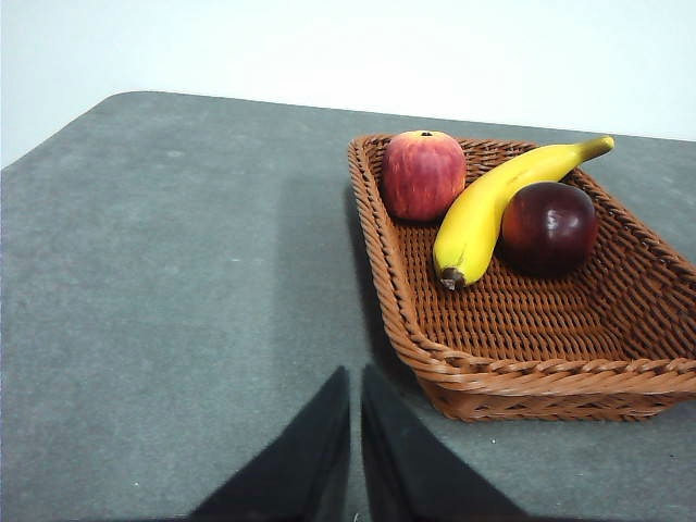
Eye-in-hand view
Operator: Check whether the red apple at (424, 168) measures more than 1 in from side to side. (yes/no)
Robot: yes
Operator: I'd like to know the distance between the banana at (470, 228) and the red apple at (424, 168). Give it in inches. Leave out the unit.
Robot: 3
